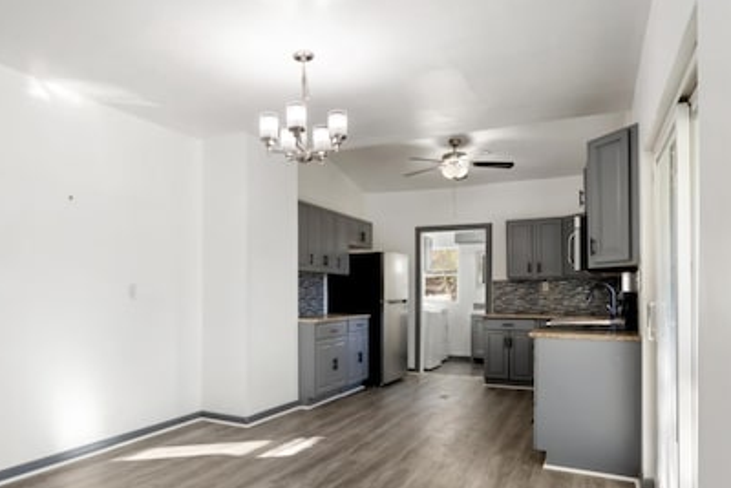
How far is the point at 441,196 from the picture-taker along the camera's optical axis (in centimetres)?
823

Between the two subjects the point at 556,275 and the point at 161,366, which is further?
the point at 556,275

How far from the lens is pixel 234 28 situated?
303cm

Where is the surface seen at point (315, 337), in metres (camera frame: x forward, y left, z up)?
(5.63, 0.55, -1.00)

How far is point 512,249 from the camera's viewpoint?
24.6ft

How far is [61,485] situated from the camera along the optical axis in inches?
122

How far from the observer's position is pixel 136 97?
398 cm

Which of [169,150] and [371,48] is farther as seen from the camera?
[169,150]

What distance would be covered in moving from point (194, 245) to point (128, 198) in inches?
34.2

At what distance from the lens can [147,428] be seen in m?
4.27

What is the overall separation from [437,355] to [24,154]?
6.99 m

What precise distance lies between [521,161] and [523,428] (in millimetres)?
3482

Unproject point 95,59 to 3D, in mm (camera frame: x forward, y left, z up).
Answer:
(3325, 1683, 1140)

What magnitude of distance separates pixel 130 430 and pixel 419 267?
506 centimetres

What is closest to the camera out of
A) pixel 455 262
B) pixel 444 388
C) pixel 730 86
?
pixel 730 86

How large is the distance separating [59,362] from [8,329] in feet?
1.51

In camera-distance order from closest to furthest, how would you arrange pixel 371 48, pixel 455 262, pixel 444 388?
pixel 371 48, pixel 444 388, pixel 455 262

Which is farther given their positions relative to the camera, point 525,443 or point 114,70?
point 525,443

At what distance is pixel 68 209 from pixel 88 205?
0.18 meters

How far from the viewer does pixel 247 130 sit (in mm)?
4942

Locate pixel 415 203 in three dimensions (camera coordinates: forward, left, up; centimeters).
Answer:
(838, -72, 58)

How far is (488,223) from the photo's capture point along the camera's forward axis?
7870 mm

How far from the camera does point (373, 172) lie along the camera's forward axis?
767cm
